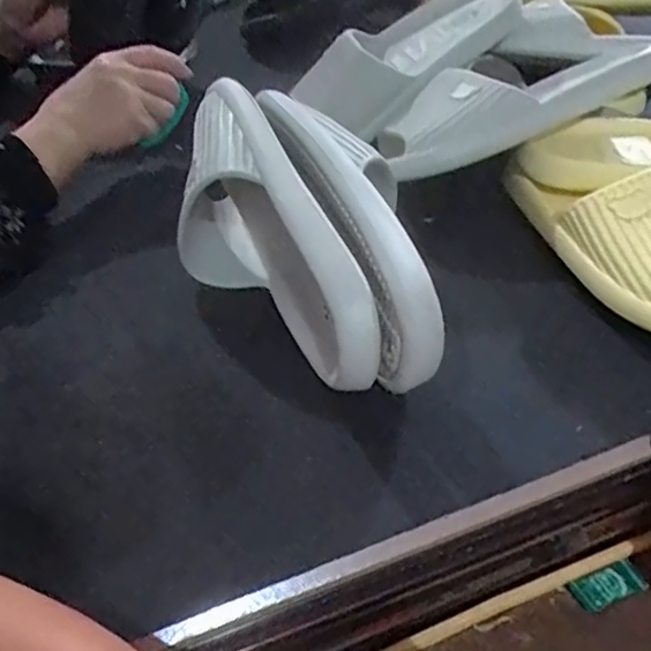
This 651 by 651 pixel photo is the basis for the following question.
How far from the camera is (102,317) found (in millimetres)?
476

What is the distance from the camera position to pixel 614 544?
43.1cm

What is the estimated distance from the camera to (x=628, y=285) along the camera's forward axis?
1.381 feet

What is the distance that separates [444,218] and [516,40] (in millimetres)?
189

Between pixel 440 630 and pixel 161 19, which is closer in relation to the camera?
pixel 440 630

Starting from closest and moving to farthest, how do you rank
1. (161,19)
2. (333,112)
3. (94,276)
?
1. (94,276)
2. (333,112)
3. (161,19)

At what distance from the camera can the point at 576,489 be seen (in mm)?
370

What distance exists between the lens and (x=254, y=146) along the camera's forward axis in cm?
42.4

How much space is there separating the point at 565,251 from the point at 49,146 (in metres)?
0.391

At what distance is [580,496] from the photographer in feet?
1.229

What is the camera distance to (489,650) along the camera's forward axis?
1.313 ft

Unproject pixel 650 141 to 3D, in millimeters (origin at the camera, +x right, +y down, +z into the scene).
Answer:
(266, -151, 550)

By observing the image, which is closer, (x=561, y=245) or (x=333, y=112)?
(x=561, y=245)

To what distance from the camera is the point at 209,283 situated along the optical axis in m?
0.489

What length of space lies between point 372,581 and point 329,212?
20.4 cm

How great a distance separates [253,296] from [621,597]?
1.022ft

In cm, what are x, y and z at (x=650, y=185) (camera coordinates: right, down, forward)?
(21.3, -9.2, 43.9)

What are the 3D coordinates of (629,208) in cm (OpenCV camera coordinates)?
(19.8, -7.6, 43.6)

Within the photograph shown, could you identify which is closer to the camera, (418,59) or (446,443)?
(446,443)

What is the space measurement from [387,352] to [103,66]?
0.377m

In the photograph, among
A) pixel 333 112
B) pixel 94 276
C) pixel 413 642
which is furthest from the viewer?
pixel 333 112

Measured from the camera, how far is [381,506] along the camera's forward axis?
1.159 ft

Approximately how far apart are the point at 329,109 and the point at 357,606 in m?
0.425
